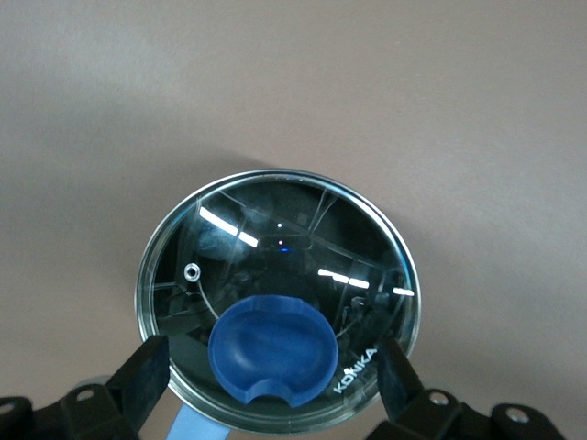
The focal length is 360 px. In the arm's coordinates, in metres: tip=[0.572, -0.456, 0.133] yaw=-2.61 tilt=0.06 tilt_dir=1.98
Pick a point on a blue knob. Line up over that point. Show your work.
Blue knob: at (271, 341)
Where the gripper would land: (274, 352)
Gap right in the image ≈ -0.001 m
Gap up in the image ≈ 0.005 m
Image right, in the arm's axes = (cos(yaw), sin(yaw)) = (cos(-2.61), sin(-2.61)) = (-0.862, -0.507)
Image up, in the arm's axes = (-sin(yaw), cos(yaw)) = (0.507, -0.862)
Move = gap right × image right + gap up × image up = -0.001 × (-0.862, -0.507) + 0.005 × (0.507, -0.862) = (0.003, -0.004) m
Goal = tip + move = (0.572, -0.456) + (0.003, -0.004) = (0.575, -0.460) m
Distance to move = √(0.003² + (-0.004)²) = 0.005 m
Lined up before moving (within 0.02 m)? 0.005 < 0.02, so yes
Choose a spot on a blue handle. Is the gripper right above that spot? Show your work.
Blue handle: at (191, 427)
Where the gripper would land: (274, 352)
Gap right in the image ≈ -0.062 m
Gap up in the image ≈ -0.082 m
Image right, in the arm's axes = (cos(yaw), sin(yaw)) = (cos(-2.61), sin(-2.61)) = (-0.862, -0.507)
Image up, in the arm's axes = (-sin(yaw), cos(yaw)) = (0.507, -0.862)
Move = gap right × image right + gap up × image up = -0.062 × (-0.862, -0.507) + (-0.082) × (0.507, -0.862) = (0.012, 0.102) m
Goal = tip + move = (0.572, -0.456) + (0.012, 0.102) = (0.584, -0.354) m
Distance to move = √(0.012² + 0.102²) = 0.103 m
Lined up (within 0.02 m)? 0.103 ≥ 0.02, so no
